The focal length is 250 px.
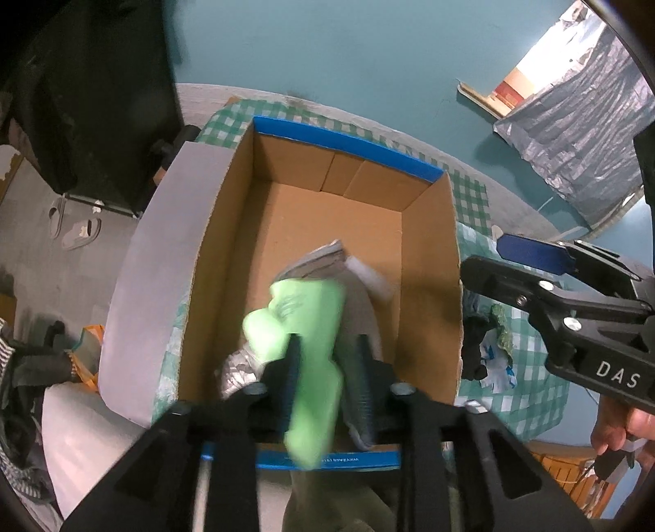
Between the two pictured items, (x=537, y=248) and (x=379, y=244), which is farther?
(x=379, y=244)

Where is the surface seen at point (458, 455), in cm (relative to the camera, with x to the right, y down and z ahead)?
(4.1, 5.6, 5.5)

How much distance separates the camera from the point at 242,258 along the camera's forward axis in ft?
0.931

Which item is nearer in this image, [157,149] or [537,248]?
[537,248]

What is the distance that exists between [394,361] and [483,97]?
0.851 meters

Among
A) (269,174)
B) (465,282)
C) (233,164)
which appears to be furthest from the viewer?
(269,174)

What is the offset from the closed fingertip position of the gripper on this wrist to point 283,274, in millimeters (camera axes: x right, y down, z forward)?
(-37, -36, 88)

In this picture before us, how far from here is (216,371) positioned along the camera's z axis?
22.4 centimetres

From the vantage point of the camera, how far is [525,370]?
356 millimetres

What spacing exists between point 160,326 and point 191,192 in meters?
0.177

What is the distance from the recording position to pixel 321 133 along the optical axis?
0.744 ft

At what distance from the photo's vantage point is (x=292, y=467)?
5.61 inches

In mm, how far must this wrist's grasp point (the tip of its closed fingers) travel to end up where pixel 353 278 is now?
115

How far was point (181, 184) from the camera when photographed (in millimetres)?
286

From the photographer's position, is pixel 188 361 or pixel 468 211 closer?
pixel 188 361

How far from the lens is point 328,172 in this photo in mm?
292

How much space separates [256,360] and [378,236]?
0.731ft

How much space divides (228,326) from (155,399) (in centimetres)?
13.1

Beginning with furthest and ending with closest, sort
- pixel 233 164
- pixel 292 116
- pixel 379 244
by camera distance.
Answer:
pixel 292 116 → pixel 379 244 → pixel 233 164

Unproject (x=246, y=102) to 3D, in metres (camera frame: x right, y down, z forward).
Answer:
(-0.295, -0.644, 0.741)

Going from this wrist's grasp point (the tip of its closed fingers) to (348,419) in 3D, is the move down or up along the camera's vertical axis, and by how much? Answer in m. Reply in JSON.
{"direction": "down", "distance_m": 0.084}

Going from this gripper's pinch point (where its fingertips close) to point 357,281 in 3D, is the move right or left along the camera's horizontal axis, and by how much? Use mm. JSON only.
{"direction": "right", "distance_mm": 31}

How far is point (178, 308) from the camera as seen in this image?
0.250m

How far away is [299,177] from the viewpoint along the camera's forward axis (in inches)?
12.02

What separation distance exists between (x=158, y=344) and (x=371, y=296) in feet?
0.871

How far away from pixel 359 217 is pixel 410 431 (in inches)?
11.97

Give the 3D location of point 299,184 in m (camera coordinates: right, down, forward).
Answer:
(-0.036, -0.122, 0.319)
